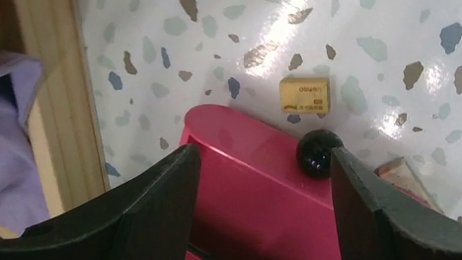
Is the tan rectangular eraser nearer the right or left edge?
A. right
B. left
A
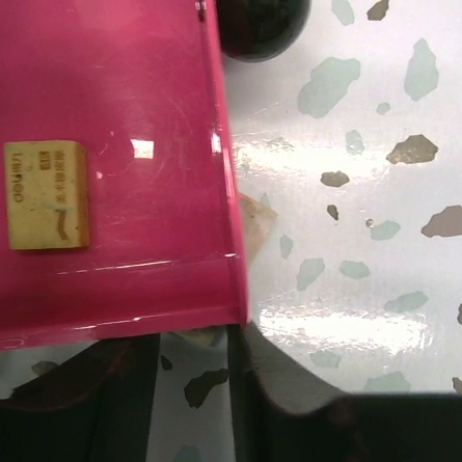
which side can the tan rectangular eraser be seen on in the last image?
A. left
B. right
A
